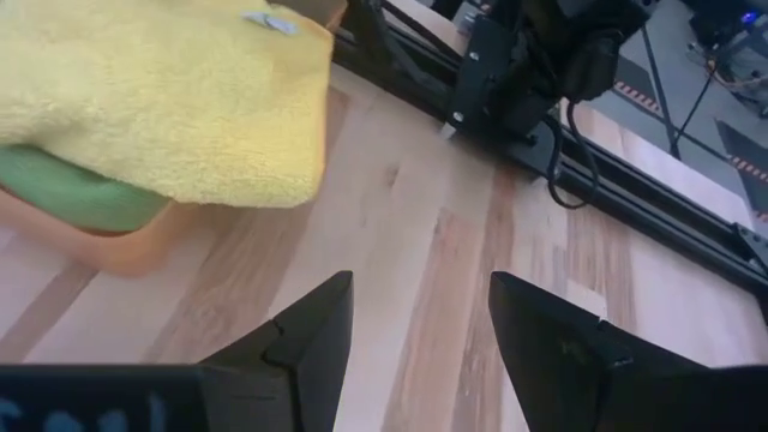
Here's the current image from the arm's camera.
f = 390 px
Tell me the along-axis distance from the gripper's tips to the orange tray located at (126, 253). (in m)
Around 0.08 m to go.
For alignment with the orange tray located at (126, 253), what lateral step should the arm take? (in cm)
My estimate is 14 cm left.
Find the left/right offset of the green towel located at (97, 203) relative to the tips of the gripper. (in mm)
About 135 mm left.
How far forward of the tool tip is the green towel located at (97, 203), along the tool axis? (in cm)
Roughly 6 cm.
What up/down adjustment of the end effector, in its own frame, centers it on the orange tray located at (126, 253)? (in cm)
It's 3 cm down.
